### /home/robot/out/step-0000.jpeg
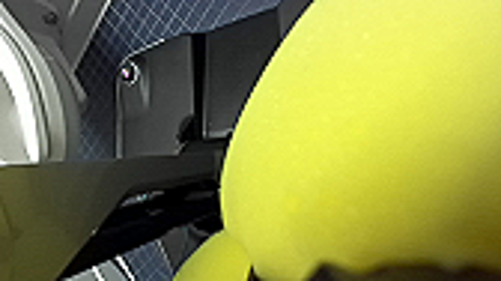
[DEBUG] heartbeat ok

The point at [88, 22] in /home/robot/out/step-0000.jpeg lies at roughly 0.991 metres from the camera.
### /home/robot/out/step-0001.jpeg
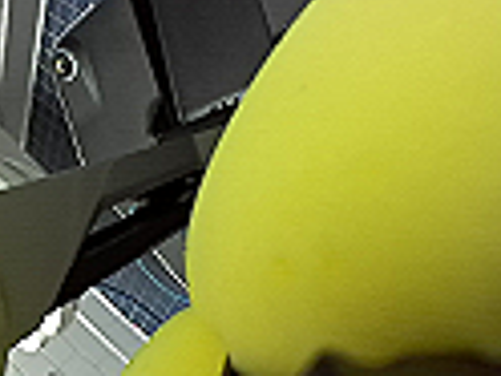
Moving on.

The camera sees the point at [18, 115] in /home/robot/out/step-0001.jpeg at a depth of 1.075 metres.
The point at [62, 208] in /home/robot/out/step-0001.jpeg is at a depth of 0.192 metres.
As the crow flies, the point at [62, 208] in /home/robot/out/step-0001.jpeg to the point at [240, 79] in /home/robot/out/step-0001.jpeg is 0.357 metres.
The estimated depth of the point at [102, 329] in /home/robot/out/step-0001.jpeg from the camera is 1.082 metres.
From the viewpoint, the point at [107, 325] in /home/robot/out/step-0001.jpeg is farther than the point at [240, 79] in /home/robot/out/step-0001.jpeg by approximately 0.600 metres.
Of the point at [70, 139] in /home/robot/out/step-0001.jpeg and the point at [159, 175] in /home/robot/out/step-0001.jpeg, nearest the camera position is the point at [159, 175] in /home/robot/out/step-0001.jpeg.
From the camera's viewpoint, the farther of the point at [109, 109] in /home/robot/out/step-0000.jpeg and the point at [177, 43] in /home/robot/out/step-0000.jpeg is the point at [109, 109] in /home/robot/out/step-0000.jpeg.
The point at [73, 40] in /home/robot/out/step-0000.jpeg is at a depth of 1.001 metres.
